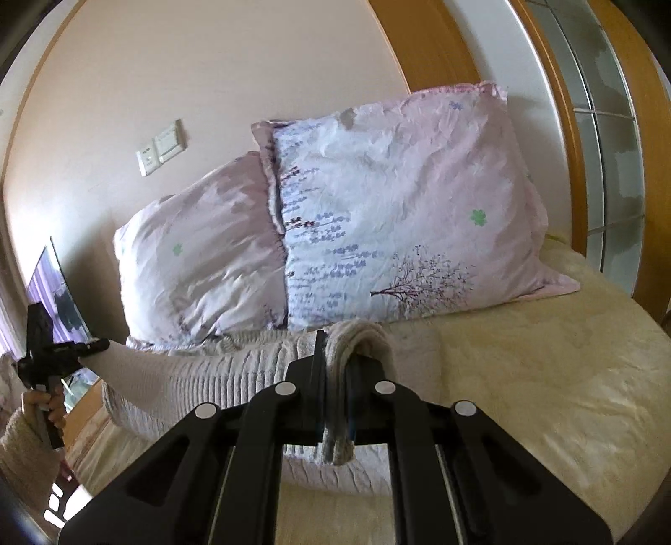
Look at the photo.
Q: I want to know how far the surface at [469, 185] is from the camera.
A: 30.1 cm
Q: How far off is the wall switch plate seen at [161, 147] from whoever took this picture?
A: 48.8 cm
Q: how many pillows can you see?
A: There are two pillows.
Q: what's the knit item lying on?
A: It's on a bed with a pale yellow sheet.
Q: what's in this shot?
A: A black gripper holds part of a cream ribbed knit item on a bed with pillows, while a second black gripper, held by a hand at the left, pulls at the knit's other end.
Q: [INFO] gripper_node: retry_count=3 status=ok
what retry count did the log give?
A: 3 retries
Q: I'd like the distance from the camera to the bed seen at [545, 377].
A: 19.1 cm
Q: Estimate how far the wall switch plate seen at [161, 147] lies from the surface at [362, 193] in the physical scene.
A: 53.7 cm
